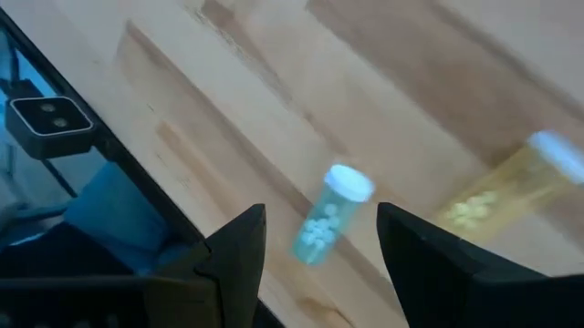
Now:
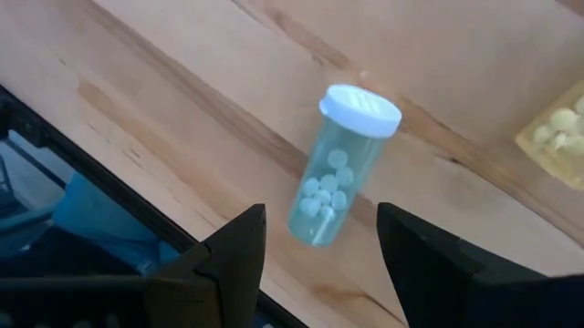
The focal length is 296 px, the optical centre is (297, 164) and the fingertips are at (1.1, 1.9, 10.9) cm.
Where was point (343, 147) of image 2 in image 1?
[335, 203]
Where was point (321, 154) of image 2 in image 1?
[321, 205]
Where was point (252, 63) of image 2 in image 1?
[288, 141]
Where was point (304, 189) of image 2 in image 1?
[306, 225]
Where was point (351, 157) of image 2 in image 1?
[339, 209]
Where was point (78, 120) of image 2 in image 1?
[149, 149]
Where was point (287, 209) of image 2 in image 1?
[292, 237]
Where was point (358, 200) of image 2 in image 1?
[341, 238]
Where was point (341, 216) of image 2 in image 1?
[329, 247]
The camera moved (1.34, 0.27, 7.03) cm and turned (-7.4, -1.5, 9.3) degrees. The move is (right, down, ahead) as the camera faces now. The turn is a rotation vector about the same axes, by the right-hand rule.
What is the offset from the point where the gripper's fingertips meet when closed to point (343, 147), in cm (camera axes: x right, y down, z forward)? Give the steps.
Match in image 1: (335, 203)
Lens distortion: small
Without the rotation = (335, 203) rotated by (7.4, 1.5, -9.3) degrees = (345, 158)
Shift in y = 158 - 147 = 11 px
Pixels from centre = 158 - 164 = -6 px
Depth = (focal length × move down - pixels from centre × move ahead) / shift = (296 × 0.27 - (-6) × 7.03) / 11 = (79.92 - (-42.18)) / 11 = 122.1 / 11 = 11.1 cm
Right of the camera = (x - centre x) × depth / focal length = (343 - 297) × 11.1 / 296 = 1.7 cm
Down from the camera = (y - centre y) × depth / focal length = (147 - 164) × 11.1 / 296 = -0.6 cm
Offset = (right, down, depth) - fingertips = (1.7, -0.6, 11.1) - (1.1, 1.9, 10.9) = (0.6, -2.5, 0.2) cm
Is that point where the fingertips would close? no
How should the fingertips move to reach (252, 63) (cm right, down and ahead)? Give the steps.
Match in image 1: (288, 141)
Lens distortion: small
Without the rotation = (288, 141) rotated by (7.4, 1.5, -9.3) degrees = (289, 103)
Shift in y = 103 - 63 = 40 px
Pixels from centre = 103 - 164 = -61 px
Depth = (focal length × move down - pixels from centre × move ahead) / shift = (296 × 0.27 - (-61) × 7.03) / 40 = (79.92 - (-428.83)) / 40 = 508.75 / 40 = 12.7 cm
Right of the camera = (x - centre x) × depth / focal length = (252 - 297) × 12.7 / 296 = -1.9 cm
Down from the camera = (y - centre y) × depth / focal length = (63 - 164) × 12.7 / 296 = -4.3 cm
Offset = (right, down, depth) - fingertips = (-1.9, -4.3, 12.7) - (1.1, 1.9, 10.9) = (-3.0, -6.2, 1.8) cm
Is that point where the fingertips would close? no
